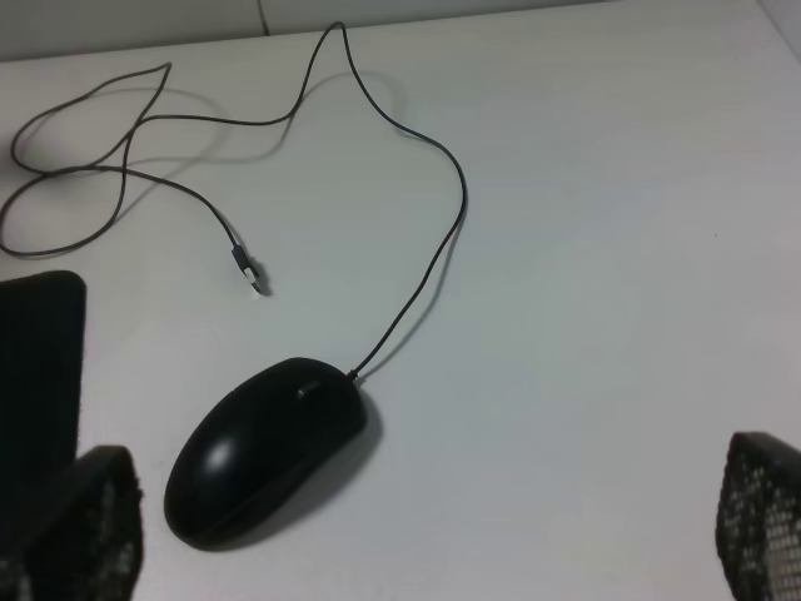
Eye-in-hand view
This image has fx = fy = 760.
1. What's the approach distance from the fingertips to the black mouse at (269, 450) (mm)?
214 mm or so.
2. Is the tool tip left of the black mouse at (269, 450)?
No.
